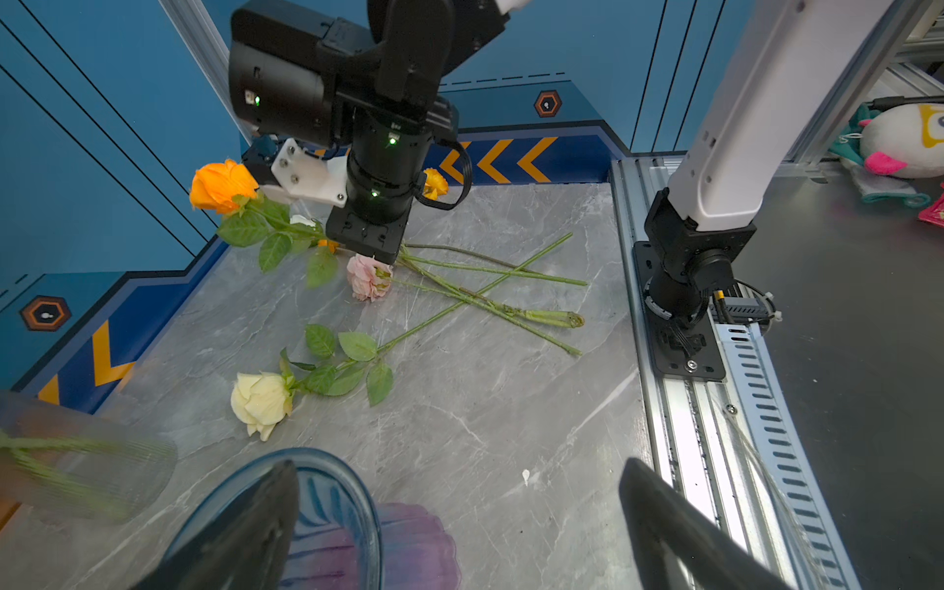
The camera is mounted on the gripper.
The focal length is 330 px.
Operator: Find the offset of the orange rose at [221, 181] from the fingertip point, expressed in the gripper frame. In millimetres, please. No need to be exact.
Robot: To touch the orange rose at [221, 181], the robot must shift its gripper 263 mm to the left, 22 mm up and 325 mm forward.
